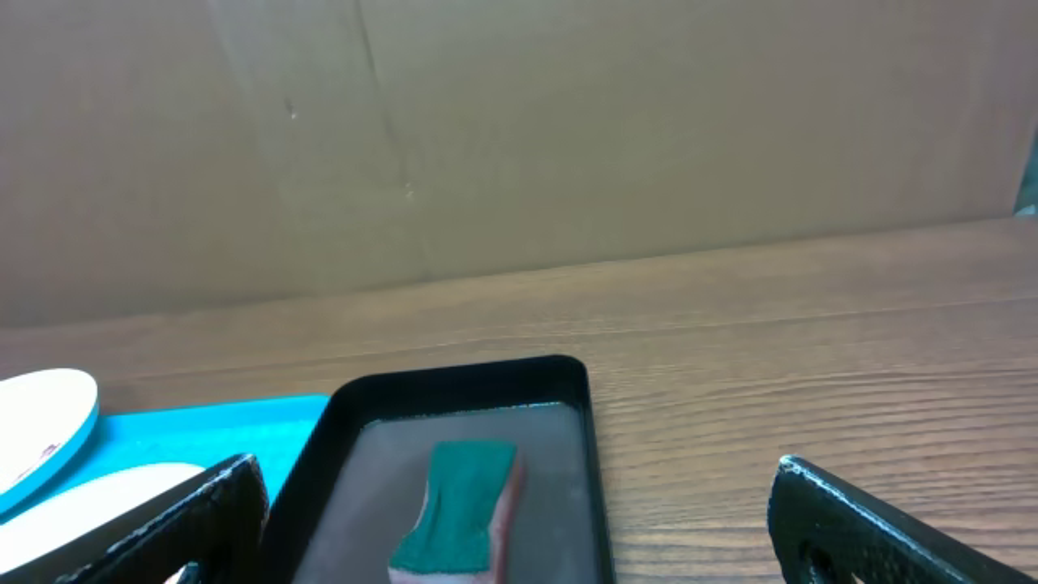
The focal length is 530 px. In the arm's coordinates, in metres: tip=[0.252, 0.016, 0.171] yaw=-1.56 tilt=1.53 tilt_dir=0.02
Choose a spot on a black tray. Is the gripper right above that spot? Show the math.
Black tray: pixel (347, 505)
Where the gripper would land: below the image
Error right in the image ≈ -0.140 m
Error up in the image ≈ 0.172 m
Image right, in the arm's axes = (cos(yaw), sin(yaw)) = (cos(-1.56), sin(-1.56)) = (0.011, -1.000)
Image up, in the arm's axes = (-sin(yaw), cos(yaw)) = (1.000, 0.011)
Move = error right × image right + error up × image up = -0.140 × (0.011, -1.000) + 0.172 × (1.000, 0.011) = (0.170, 0.142) m
Target = tip + move = (0.252, 0.016) + (0.170, 0.142) = (0.422, 0.158) m
Distance to move = √(0.170² + 0.142²) = 0.222 m
Lined up (within 0.02 m)? 0.222 ≥ 0.02, so no
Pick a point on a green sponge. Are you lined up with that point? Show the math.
Green sponge: pixel (445, 549)
Where the gripper would land: below the image
Error right in the image ≈ -0.061 m
Error up in the image ≈ 0.110 m
Image right, in the arm's axes = (cos(yaw), sin(yaw)) = (cos(-1.56), sin(-1.56)) = (0.011, -1.000)
Image up, in the arm's axes = (-sin(yaw), cos(yaw)) = (1.000, 0.011)
Move = error right × image right + error up × image up = -0.061 × (0.011, -1.000) + 0.110 × (1.000, 0.011) = (0.109, 0.062) m
Target = tip + move = (0.252, 0.016) + (0.109, 0.062) = (0.361, 0.078) m
Distance to move = √(0.109² + 0.062²) = 0.125 m
Lined up (within 0.02 m)? 0.125 ≥ 0.02, so no
